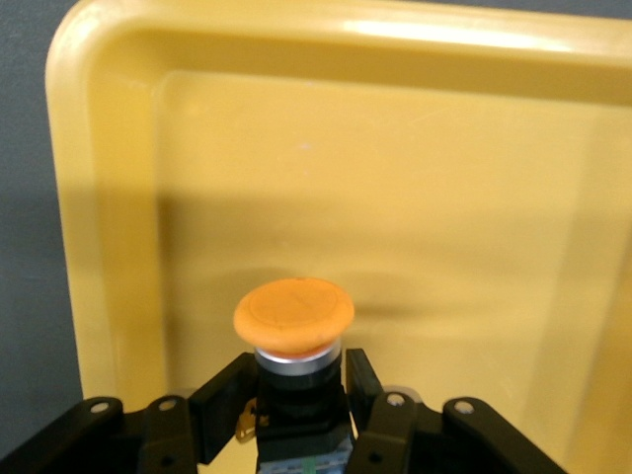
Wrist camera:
Input: Who's closer to the camera, the orange button @ (294, 318) or point (443, 120)? Answer in a sentence.
Output: The orange button @ (294, 318) is closer.
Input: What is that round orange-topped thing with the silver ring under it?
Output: It looks like a mushroom-style push button with a metal collar.
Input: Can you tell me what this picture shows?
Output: A black gripper holds an orange-topped push button over a mostly empty yellow tray on a dark grey surface.
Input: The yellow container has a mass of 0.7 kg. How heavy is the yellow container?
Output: 0.7 kg
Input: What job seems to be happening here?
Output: The gripper seems to be picking up a push button from the tray or placing it there.
